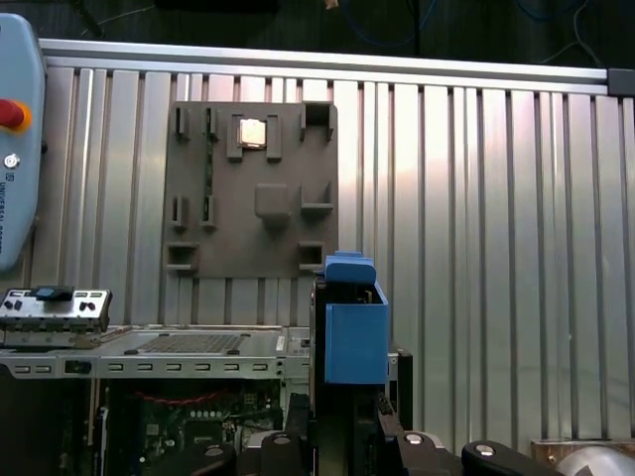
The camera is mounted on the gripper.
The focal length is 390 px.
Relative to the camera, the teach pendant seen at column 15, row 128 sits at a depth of 16.9 in.
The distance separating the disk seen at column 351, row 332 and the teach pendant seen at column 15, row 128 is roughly 19.2 in.
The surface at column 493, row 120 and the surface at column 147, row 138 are 17.4 in apart.
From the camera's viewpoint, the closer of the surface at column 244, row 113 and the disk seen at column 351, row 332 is the disk seen at column 351, row 332.
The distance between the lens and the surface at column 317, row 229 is 18.9 in.
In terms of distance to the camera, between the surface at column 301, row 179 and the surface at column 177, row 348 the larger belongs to the surface at column 301, row 179.
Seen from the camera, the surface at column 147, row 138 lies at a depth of 18.9 in.
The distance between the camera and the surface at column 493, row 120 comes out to 20.2 in.
